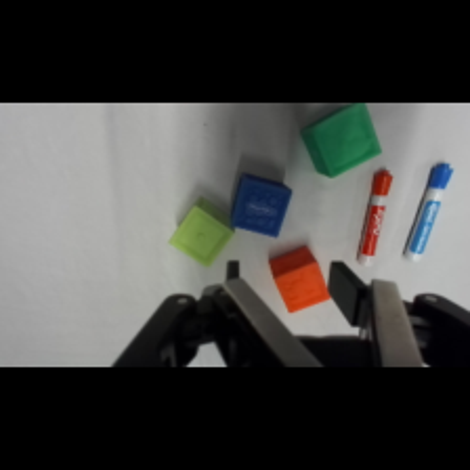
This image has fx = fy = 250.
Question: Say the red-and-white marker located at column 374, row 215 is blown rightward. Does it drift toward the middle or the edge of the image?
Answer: the edge

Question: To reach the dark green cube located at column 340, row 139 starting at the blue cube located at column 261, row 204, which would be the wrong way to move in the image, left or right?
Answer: left

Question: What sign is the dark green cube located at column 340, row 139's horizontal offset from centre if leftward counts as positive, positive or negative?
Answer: negative

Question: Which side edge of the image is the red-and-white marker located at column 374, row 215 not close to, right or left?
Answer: left

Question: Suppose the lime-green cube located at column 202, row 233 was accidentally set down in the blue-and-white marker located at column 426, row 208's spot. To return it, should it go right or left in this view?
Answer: left

